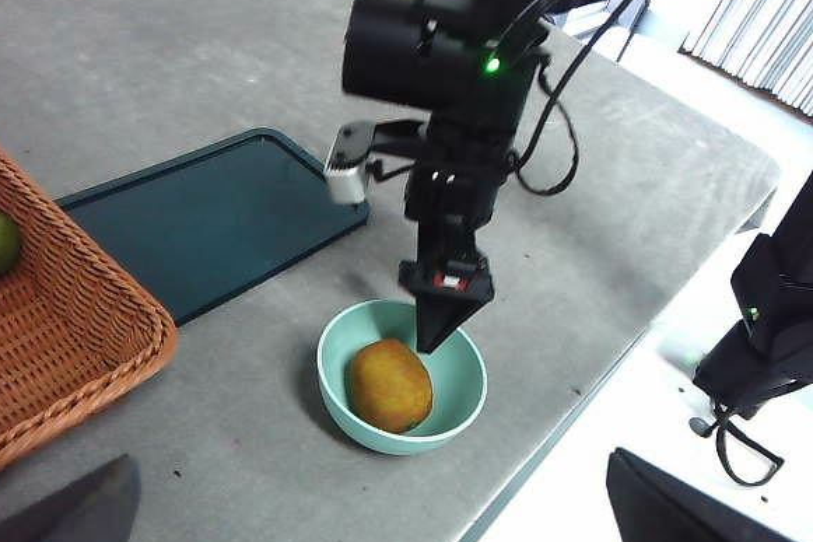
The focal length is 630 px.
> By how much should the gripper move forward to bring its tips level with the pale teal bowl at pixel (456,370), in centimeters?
32.1
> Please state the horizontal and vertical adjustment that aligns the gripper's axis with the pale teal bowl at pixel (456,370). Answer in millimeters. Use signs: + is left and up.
(-59, -131)
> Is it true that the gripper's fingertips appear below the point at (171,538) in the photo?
no
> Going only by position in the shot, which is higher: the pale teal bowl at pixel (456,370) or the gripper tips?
the pale teal bowl at pixel (456,370)
